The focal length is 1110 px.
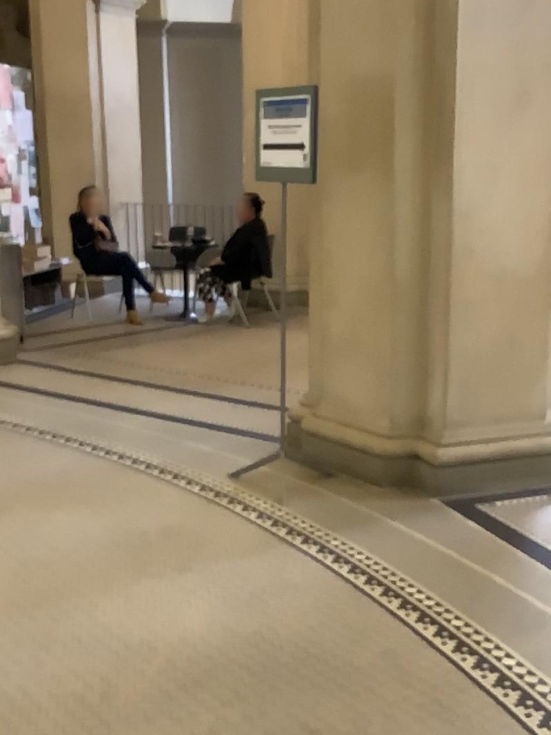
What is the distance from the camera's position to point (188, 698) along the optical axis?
3.18m

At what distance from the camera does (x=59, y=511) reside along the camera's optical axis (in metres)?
4.80

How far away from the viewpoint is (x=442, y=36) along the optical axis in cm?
488

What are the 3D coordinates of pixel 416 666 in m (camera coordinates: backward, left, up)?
(-3.37, -0.43, -0.92)

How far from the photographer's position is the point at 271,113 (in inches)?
195

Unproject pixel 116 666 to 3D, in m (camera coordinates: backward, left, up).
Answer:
(-3.38, 0.49, -0.92)

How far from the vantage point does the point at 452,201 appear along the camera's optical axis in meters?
4.87

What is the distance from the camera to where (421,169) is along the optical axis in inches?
197

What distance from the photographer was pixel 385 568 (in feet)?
13.7

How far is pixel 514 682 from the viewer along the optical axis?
325cm

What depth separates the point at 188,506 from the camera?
16.0 feet

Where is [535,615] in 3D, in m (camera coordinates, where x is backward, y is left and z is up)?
(-3.73, -0.88, -0.84)
